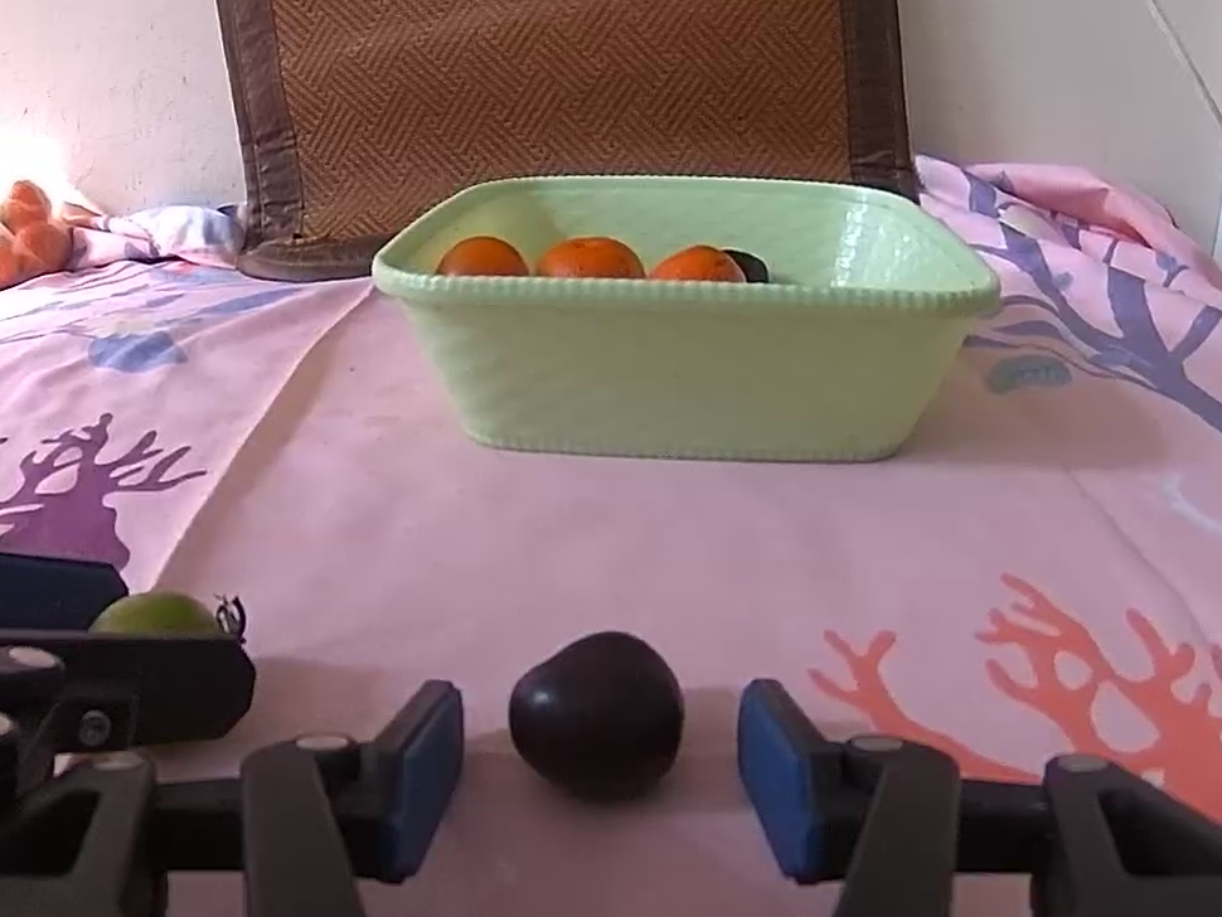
what is distance of the dark plum to the camera
(Unit: m)
Answer: 0.137 m
Tell me if the dark plum would slide into a 0.05 m opening without touching the sides.
Answer: Yes
